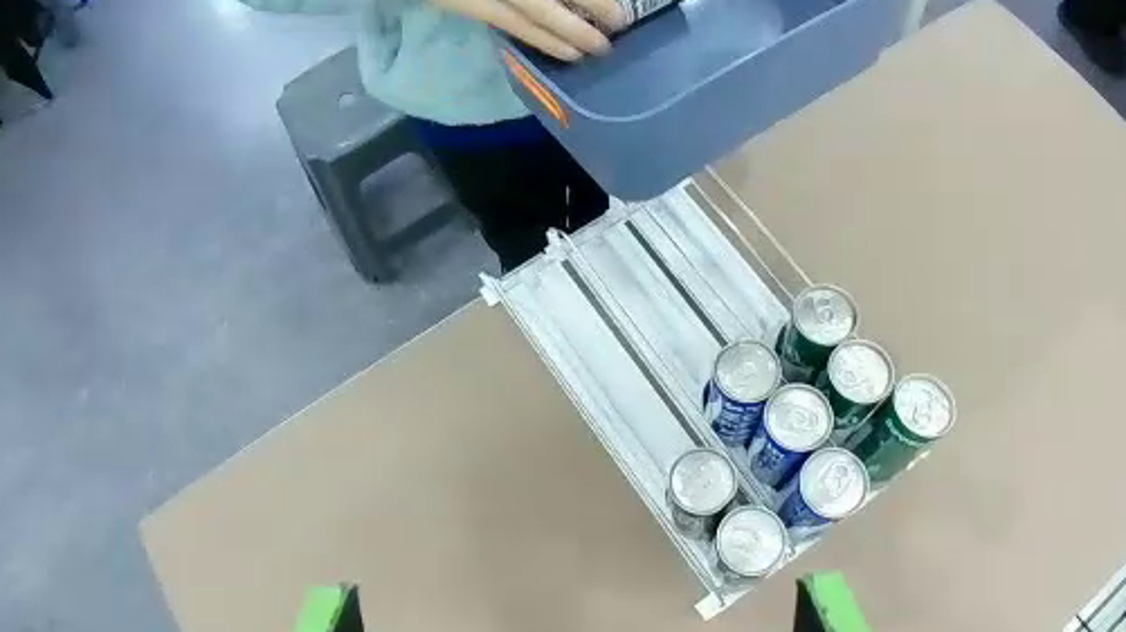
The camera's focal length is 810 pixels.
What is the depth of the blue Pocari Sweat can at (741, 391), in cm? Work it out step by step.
True size ≈ 4.2 cm
Edge pixels: (714, 377), (764, 404)
Apparent size = √((764 − 714)² + (404 − 377)²) = 57 px
Depth = focal length × true size / apparent size = 810 × 4.2 / 57 = 59.7 cm
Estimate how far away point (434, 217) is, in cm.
183.1
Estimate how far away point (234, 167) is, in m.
2.018
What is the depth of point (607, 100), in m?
0.601
